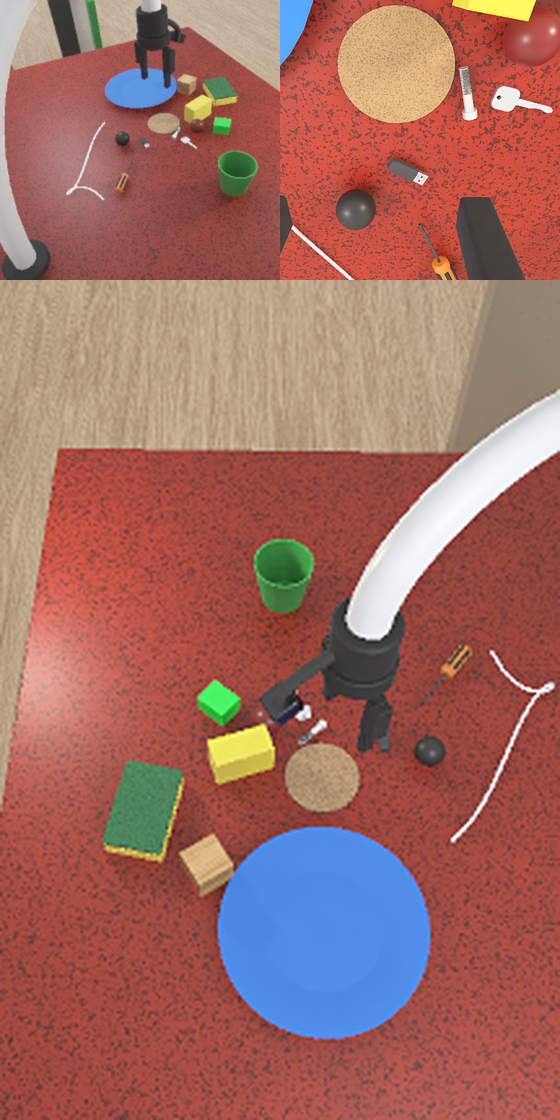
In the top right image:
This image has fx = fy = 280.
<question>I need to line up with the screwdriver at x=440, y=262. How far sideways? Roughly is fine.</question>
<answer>6 cm right</answer>
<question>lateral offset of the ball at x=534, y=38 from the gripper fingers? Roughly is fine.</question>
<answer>10 cm right</answer>
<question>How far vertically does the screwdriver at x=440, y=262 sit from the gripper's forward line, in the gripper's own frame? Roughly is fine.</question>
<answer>21 cm down</answer>
